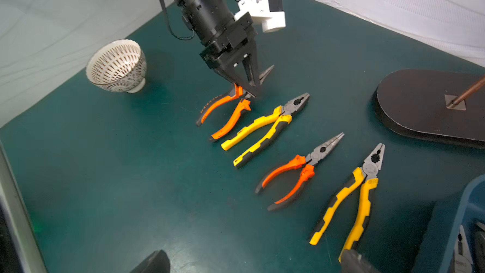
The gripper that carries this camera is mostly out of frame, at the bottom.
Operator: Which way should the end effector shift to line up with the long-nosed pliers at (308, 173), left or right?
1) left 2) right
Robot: 2
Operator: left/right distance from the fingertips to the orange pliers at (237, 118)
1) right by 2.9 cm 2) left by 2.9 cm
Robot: 2
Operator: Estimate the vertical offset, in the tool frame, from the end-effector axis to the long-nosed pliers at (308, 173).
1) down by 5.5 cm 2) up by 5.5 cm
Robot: 1
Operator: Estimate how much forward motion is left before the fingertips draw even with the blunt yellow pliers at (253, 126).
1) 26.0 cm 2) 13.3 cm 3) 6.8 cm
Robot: 1
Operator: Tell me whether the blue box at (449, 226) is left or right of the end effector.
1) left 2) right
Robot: 2
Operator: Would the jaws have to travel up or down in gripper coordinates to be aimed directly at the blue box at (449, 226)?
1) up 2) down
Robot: 2
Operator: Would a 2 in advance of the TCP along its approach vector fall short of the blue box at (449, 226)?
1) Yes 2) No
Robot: 1
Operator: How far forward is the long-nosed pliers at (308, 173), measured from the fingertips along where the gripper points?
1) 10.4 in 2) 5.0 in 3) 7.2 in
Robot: 3
